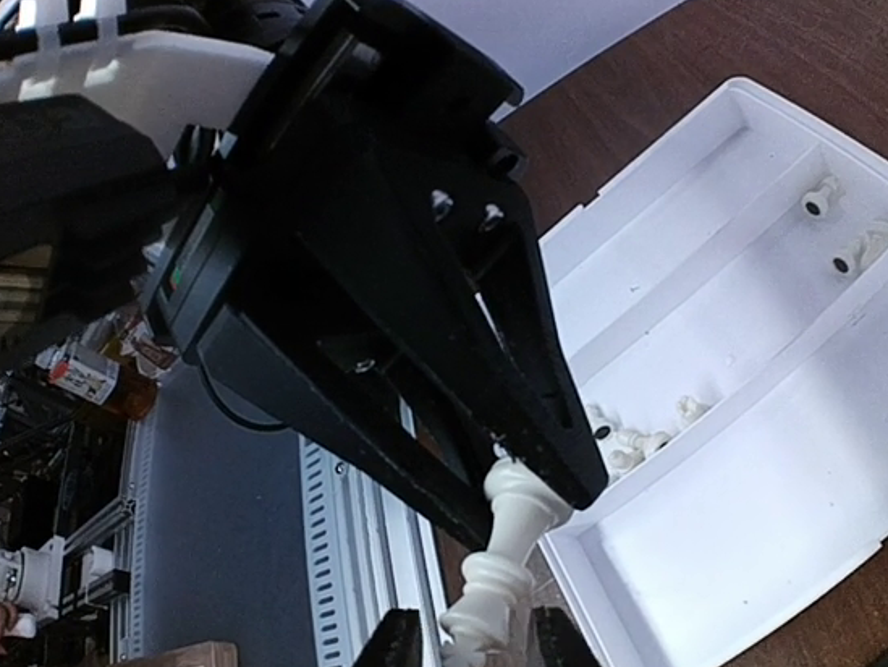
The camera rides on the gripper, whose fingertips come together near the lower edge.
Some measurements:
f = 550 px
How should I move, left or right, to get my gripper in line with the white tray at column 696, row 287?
right
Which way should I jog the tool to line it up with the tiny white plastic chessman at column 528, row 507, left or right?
right
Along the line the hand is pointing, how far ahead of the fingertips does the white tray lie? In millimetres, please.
236 millimetres
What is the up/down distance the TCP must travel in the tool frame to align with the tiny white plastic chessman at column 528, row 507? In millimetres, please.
16 millimetres up
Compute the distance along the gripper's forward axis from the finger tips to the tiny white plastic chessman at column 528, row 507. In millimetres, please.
18 millimetres
